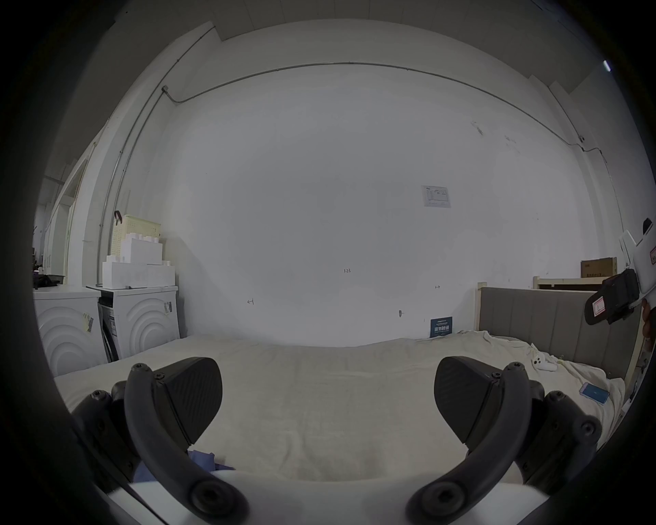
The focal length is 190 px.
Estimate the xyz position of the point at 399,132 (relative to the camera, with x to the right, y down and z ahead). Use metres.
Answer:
(0.559, -1.036, 1.246)

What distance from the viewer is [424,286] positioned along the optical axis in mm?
1165

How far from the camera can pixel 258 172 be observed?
1.263 meters

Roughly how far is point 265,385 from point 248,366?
0.659ft

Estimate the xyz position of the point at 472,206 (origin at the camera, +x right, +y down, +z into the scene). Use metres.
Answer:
(1.101, -0.433, 1.181)

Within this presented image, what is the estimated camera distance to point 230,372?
0.674 m

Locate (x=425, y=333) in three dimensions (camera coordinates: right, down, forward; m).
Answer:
(0.645, 0.472, 1.136)

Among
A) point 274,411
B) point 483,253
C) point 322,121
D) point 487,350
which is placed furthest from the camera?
point 322,121

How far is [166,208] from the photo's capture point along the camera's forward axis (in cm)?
130.0

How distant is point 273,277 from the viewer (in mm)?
1211

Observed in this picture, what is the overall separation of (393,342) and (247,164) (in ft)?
5.280

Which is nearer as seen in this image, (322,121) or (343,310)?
(343,310)

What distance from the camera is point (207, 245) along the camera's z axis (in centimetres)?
125.5

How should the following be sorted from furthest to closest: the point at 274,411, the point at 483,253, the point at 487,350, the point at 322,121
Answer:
1. the point at 322,121
2. the point at 483,253
3. the point at 487,350
4. the point at 274,411

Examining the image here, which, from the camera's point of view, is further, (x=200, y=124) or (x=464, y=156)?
(x=200, y=124)

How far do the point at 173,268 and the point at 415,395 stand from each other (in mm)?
1667

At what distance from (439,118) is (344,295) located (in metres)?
1.776

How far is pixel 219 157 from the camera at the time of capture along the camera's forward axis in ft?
4.249

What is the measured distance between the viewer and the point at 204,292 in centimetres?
123.4

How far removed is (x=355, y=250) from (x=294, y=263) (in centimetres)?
39.1

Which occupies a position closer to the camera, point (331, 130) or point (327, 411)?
point (327, 411)

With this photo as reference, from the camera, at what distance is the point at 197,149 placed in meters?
1.321

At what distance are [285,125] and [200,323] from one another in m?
1.679
